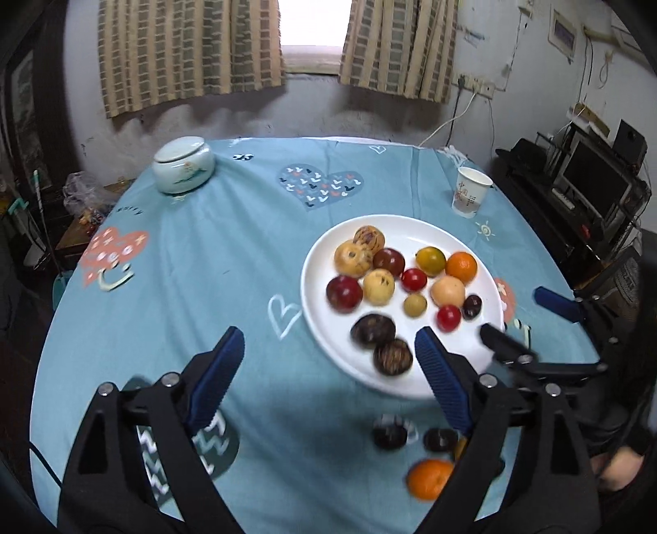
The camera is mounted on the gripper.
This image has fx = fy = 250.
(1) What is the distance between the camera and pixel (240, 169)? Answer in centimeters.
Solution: It's about 46.7 cm away.
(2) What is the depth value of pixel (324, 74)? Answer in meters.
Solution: 0.823 m, roughly.
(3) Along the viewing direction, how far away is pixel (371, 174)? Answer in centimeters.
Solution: Looks like 49.5 cm.
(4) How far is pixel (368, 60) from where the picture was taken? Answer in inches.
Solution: Around 27.9 in.
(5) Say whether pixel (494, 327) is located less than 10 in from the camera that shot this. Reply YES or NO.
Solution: YES
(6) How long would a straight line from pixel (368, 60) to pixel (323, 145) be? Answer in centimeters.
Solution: My estimate is 51.1 cm.
